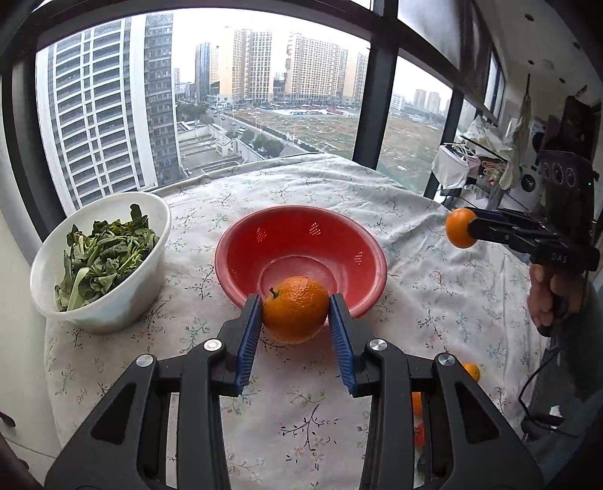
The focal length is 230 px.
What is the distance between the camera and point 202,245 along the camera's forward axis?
37.5cm

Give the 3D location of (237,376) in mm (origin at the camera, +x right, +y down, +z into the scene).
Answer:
(-19, 46, 68)

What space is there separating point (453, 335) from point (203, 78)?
72.4cm

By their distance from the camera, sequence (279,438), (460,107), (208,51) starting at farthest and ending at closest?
(460,107) > (208,51) > (279,438)

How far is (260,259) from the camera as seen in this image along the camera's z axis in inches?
13.82

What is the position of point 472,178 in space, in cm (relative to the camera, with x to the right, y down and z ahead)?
(150.8, -53.7, 149.0)

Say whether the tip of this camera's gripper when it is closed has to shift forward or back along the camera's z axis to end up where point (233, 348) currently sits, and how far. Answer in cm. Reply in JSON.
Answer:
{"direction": "back", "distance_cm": 5.2}

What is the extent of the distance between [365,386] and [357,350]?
0.015 meters

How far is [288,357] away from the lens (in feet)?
0.802

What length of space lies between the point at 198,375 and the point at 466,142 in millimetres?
1972

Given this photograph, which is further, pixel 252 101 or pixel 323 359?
pixel 252 101

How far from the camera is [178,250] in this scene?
362 mm

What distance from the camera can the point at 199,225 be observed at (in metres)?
0.418

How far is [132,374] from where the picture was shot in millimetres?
55

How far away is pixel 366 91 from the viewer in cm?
83.7

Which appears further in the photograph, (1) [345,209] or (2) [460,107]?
(2) [460,107]

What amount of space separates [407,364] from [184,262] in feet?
1.151

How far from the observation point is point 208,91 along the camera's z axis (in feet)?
1.522

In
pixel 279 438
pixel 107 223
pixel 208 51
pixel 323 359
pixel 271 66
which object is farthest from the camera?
pixel 271 66

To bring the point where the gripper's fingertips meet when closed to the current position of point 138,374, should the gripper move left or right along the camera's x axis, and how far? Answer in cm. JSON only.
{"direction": "left", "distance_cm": 5.2}

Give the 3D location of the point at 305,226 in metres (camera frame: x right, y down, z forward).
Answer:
(0.018, -0.026, 0.375)

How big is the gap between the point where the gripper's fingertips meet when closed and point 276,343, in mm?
155

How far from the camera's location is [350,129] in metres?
0.905

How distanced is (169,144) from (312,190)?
0.381m

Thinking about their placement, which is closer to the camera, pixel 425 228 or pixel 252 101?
pixel 425 228

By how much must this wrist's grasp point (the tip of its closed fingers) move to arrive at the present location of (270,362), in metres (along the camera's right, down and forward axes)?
(-0.026, 0.101, 0.107)

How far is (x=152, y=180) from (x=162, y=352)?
1.486ft
